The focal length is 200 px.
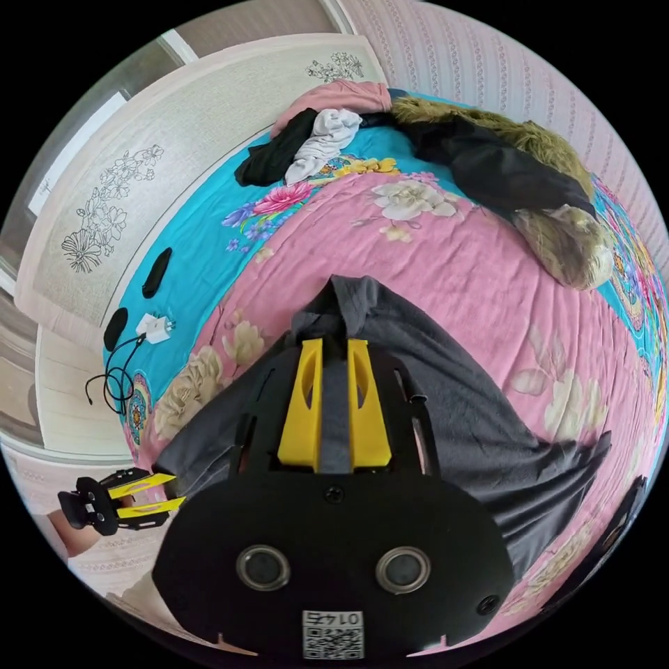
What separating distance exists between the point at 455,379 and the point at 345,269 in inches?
6.40

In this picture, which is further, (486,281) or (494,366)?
(486,281)

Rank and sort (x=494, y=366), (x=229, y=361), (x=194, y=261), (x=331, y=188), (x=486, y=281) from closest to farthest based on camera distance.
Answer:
1. (x=494, y=366)
2. (x=486, y=281)
3. (x=229, y=361)
4. (x=331, y=188)
5. (x=194, y=261)

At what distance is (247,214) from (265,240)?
12.0 centimetres

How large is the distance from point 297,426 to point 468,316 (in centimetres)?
18.7

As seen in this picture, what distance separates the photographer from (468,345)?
160 millimetres

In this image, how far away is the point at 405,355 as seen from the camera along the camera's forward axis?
0.546 ft

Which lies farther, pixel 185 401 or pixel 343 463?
pixel 185 401

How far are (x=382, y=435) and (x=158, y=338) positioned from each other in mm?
425

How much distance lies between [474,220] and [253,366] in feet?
1.126

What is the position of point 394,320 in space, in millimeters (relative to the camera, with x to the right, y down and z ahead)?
(57, -19, 170)

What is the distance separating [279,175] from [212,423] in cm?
49.4

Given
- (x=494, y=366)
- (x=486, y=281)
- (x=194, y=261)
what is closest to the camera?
(x=494, y=366)

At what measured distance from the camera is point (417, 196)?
0.226m

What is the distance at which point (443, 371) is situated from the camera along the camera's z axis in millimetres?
151

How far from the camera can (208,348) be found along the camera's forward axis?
0.819 feet

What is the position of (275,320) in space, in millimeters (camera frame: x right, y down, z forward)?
(-65, -25, 223)

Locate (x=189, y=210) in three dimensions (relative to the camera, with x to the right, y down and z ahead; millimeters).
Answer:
(-417, -386, 407)

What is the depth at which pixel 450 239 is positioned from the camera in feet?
0.638

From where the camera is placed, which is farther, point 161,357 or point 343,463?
point 161,357

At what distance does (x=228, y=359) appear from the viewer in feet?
0.763

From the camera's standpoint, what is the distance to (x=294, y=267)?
0.784ft

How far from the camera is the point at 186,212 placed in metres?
0.407
